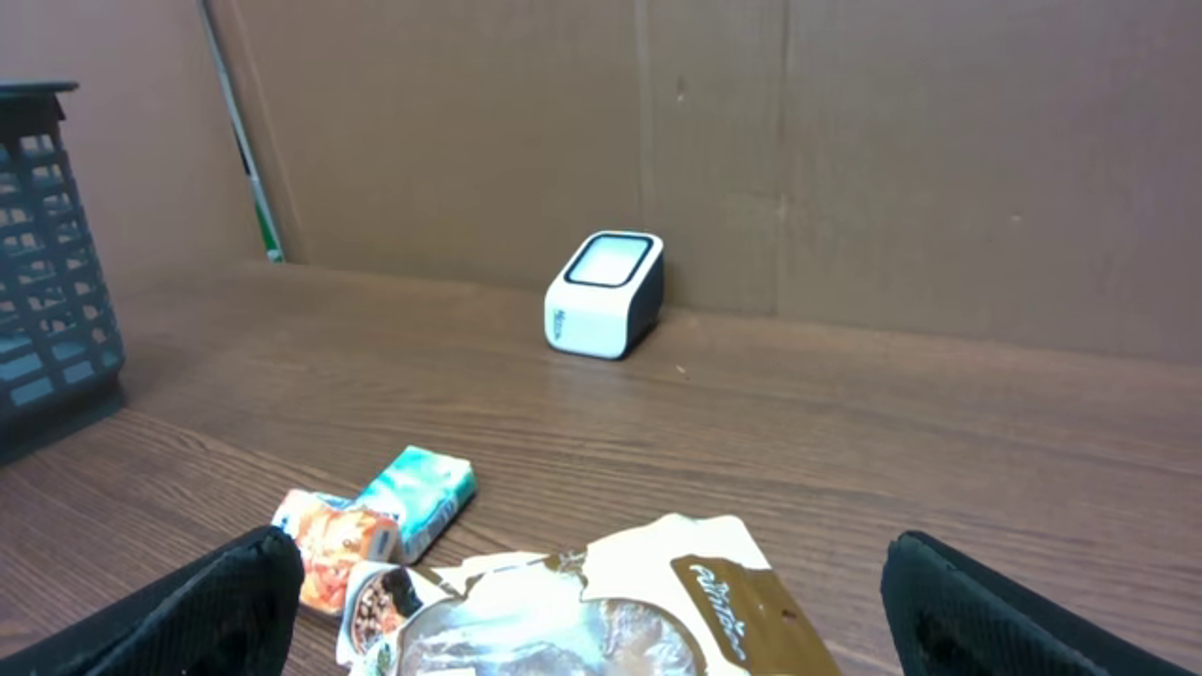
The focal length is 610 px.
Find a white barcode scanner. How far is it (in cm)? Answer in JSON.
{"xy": [603, 303], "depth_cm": 55.9}
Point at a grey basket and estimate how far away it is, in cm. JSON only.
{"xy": [61, 338], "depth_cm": 49.8}
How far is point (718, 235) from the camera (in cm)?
63.0
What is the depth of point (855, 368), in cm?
52.2
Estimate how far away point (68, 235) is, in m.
0.49
